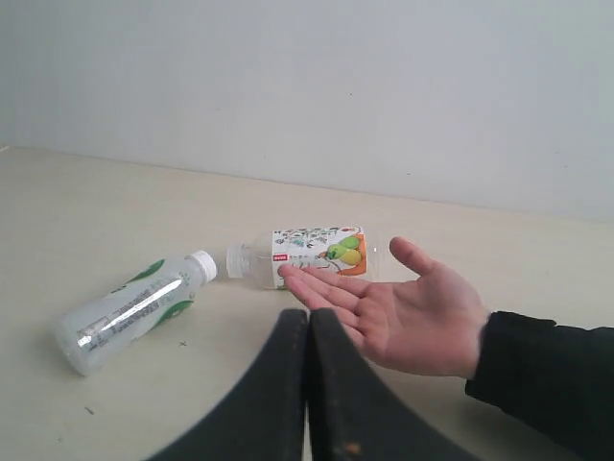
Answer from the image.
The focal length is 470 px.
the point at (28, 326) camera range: 55.1 cm
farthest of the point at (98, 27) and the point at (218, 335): the point at (98, 27)
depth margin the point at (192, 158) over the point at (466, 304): 54.2 cm
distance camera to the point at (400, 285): 38.0 cm
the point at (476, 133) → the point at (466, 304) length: 40.2 cm
